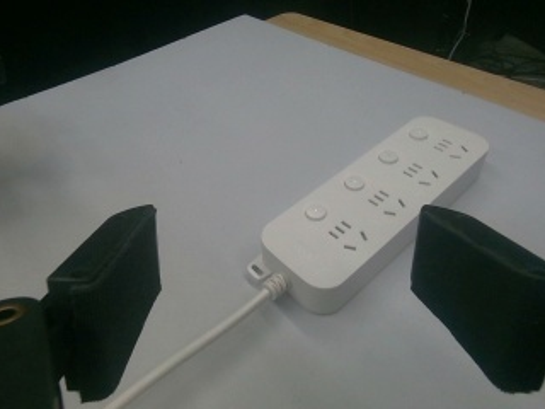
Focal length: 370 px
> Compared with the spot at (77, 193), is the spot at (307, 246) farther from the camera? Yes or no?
no
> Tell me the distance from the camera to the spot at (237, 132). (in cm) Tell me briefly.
Maybe 39.4 centimeters.
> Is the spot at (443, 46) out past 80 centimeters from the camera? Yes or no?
yes
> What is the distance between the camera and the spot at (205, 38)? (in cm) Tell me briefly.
It's roughly 58.0 centimeters from the lens.
